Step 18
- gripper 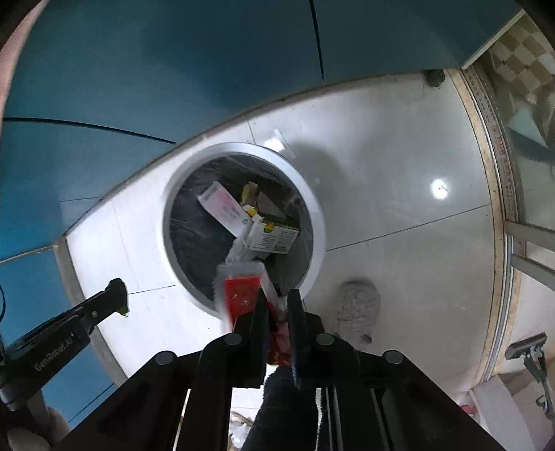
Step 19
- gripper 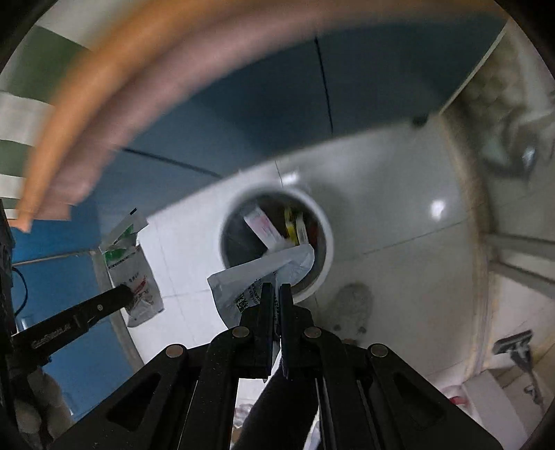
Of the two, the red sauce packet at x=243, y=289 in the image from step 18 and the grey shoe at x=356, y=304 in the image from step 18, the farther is the grey shoe.
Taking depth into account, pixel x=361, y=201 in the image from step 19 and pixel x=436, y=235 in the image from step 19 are 11 inches apart.
